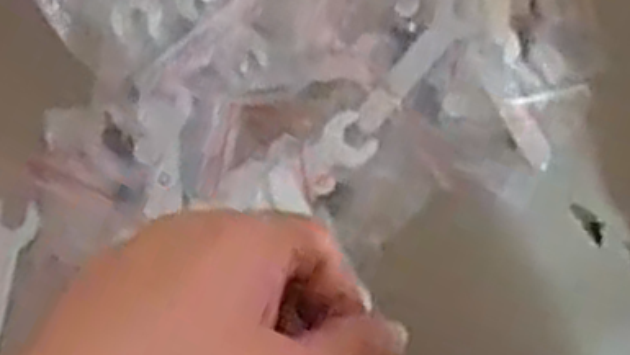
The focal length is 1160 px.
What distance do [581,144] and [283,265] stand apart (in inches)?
6.29

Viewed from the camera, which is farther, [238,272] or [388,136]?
[388,136]

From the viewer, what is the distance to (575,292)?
438mm

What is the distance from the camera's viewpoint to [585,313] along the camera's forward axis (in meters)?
0.436

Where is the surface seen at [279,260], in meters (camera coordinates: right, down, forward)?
(-0.010, 0.024, 0.340)

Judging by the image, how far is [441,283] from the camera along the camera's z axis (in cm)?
44.4

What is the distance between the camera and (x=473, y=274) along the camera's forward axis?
17.46 inches

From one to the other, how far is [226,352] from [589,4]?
225mm

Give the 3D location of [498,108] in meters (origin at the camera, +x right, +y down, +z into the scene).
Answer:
(0.071, -0.027, 0.448)

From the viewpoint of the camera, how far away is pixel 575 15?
455 millimetres

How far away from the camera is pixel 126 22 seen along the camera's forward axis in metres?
0.459

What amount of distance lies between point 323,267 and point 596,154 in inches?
5.23

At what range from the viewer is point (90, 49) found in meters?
0.463

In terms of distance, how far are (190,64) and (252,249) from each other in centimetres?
14.2

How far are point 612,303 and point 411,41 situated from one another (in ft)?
0.417

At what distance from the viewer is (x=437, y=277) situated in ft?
1.458

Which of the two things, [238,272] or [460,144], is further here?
[460,144]

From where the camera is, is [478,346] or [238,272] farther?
[478,346]

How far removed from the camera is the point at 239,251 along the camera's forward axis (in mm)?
332

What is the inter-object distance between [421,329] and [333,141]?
82 millimetres

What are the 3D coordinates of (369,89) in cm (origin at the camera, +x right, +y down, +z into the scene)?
(2.1, -3.5, 46.1)
